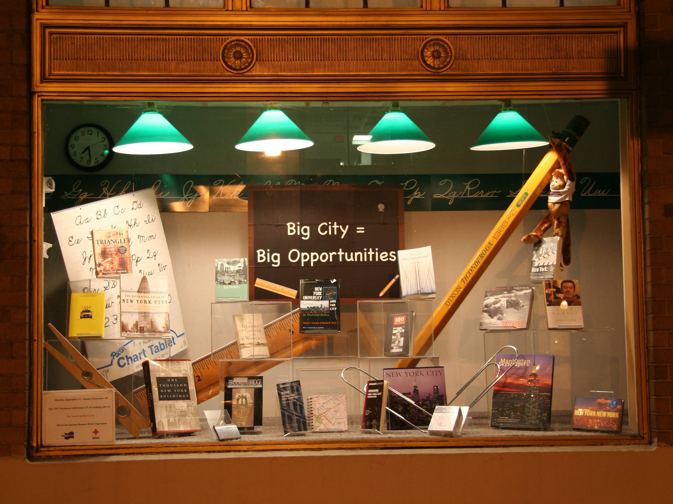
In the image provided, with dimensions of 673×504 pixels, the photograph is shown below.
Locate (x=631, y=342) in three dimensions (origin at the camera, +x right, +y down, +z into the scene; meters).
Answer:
(1.59, 0.49, 3.53)

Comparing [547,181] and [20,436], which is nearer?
[20,436]

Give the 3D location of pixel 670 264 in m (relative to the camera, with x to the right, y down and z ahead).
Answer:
(1.75, 0.07, 3.43)

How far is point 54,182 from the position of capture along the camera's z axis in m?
3.61

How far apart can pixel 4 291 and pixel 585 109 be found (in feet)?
10.7

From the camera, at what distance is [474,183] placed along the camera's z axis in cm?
395

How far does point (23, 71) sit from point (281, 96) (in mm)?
1333

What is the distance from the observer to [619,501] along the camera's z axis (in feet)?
10.8

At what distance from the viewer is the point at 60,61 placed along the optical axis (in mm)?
3447

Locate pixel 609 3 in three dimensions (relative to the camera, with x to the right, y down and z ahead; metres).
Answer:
(1.50, -1.36, 3.61)

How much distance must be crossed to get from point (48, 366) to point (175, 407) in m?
0.69

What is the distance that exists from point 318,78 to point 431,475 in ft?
7.01

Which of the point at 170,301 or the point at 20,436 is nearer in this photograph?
the point at 20,436

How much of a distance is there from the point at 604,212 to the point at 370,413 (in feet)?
5.77

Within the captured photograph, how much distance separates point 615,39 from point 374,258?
1.78 meters

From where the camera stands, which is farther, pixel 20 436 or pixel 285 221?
pixel 285 221

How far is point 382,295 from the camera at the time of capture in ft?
12.5

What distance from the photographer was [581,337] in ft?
12.1

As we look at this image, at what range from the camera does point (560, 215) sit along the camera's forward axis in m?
3.84

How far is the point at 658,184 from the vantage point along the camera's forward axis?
3.46 metres

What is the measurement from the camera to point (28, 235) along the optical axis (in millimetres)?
3332
